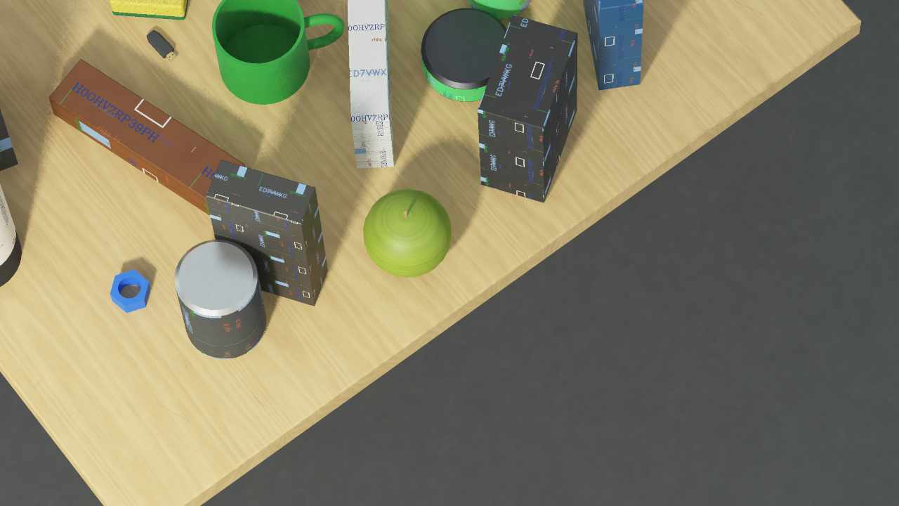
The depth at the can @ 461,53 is 3.35 meters.
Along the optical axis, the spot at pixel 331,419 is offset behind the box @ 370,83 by 0.64 meters.
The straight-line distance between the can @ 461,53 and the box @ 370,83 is 0.12 meters.
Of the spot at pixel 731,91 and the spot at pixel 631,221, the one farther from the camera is the spot at pixel 631,221.
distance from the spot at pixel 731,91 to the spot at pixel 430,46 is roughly 0.28 meters
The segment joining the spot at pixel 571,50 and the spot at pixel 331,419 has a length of 0.82 meters.
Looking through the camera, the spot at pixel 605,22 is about 3.24 meters away.
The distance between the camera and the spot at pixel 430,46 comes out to 3.35 meters.
